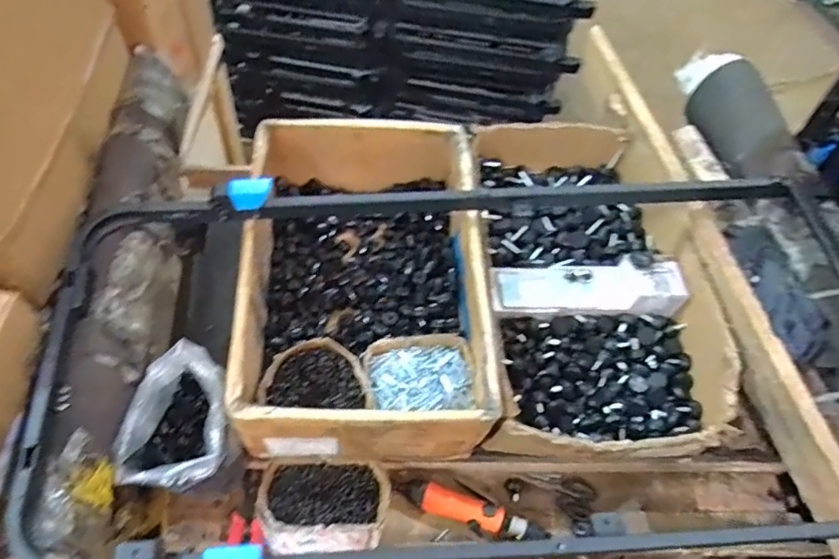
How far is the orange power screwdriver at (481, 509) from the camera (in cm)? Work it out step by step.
Opposite edges: (400, 485), (548, 538)
Actual size across the view ≈ 23.3 cm
Size in pixels = √((548 − 400)² + (538 − 485)²) = 157 px
Focal length ≈ 540 px
Depth = focal length × actual size ÷ size in pixels = 540 × 23.3 ÷ 157 = 80.1 cm
